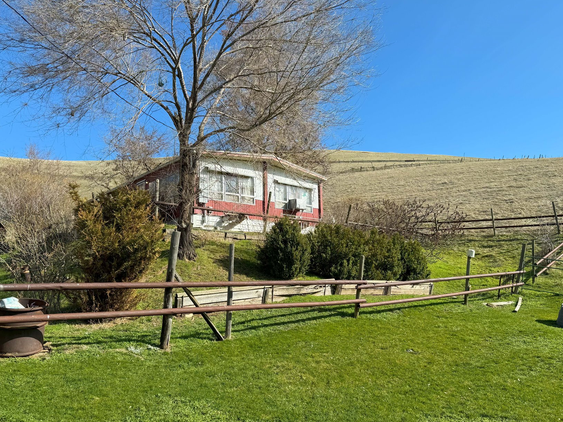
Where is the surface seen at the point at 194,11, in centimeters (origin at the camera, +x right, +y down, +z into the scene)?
(-235, -538, 1082)

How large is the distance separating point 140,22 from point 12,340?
9.05 m

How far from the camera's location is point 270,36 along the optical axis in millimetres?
11812

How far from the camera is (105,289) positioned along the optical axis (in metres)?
7.63

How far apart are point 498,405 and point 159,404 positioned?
14.2 feet

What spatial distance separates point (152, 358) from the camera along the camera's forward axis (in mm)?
5801

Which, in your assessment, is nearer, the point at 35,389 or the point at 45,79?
the point at 35,389

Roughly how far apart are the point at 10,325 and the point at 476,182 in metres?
38.7

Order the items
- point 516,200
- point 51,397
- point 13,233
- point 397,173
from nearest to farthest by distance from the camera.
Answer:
1. point 51,397
2. point 13,233
3. point 516,200
4. point 397,173

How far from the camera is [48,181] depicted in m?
22.8

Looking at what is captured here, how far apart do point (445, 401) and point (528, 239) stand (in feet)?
62.5

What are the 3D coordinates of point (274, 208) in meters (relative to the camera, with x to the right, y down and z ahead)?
(-0.36, -0.12, 21.11)

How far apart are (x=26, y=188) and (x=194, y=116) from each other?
42.3ft

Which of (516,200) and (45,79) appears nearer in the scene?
(45,79)

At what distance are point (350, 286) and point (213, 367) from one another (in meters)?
6.38

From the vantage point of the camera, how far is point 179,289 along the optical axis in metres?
9.36

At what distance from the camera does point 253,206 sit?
20177mm

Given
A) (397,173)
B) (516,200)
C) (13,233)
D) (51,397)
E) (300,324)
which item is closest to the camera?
(51,397)

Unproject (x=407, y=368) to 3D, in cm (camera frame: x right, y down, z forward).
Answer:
(204, 254, 627)

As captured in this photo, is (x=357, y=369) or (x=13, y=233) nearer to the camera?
(x=357, y=369)

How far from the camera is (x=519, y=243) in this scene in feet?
67.0

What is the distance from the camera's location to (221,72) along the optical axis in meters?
12.9

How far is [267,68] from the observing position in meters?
12.1
